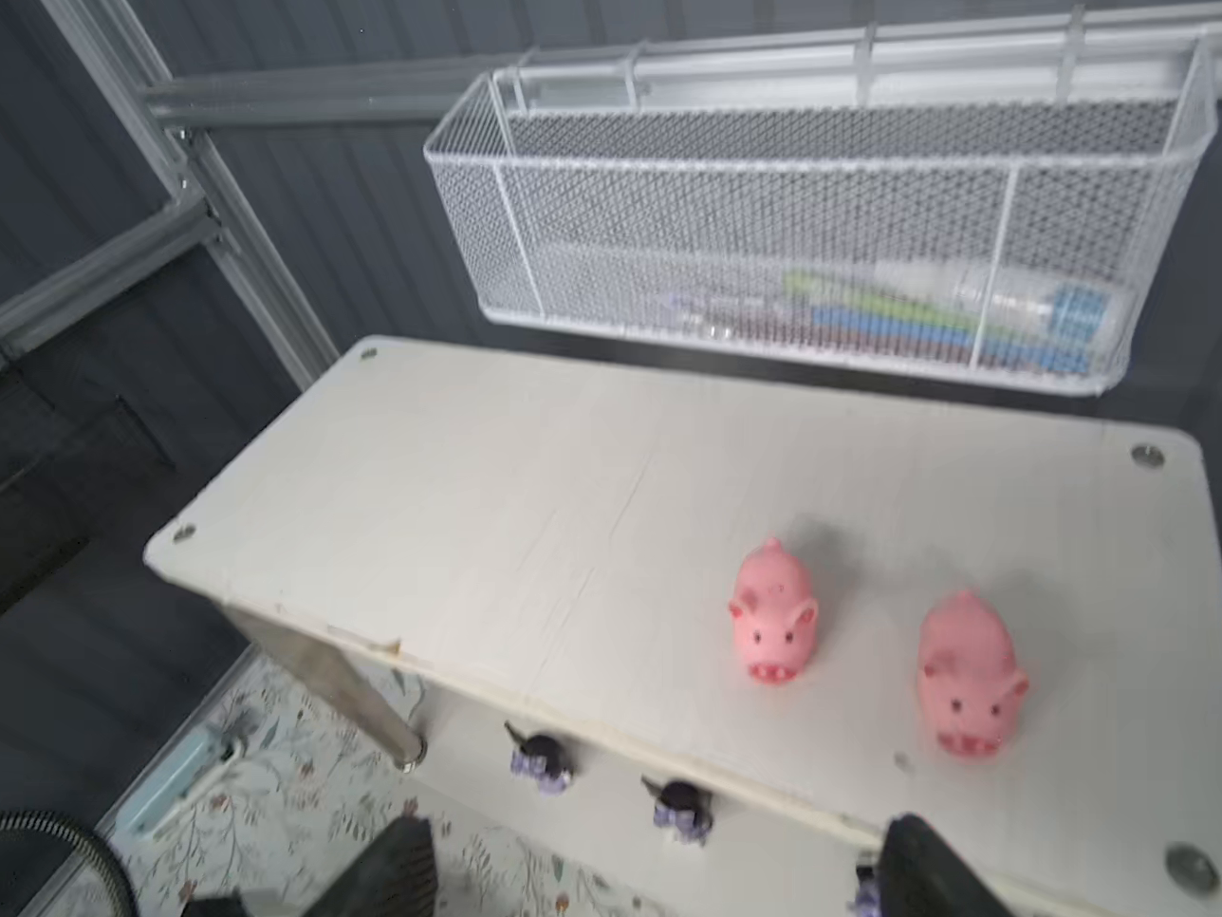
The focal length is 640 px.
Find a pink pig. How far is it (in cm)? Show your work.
Position in the image: (770, 608)
Edges: (733, 617), (817, 604)
Span in the image = √((817 - 733)² + (617 - 604)²) = 85 px
Actual span ≈ 3.0 cm
Depth = focal length · actual span / span in the image = 640 · 3.0 / 85 = 22.6 cm
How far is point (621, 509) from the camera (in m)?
0.310
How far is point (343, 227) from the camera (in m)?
0.651
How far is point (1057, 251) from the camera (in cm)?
27.1
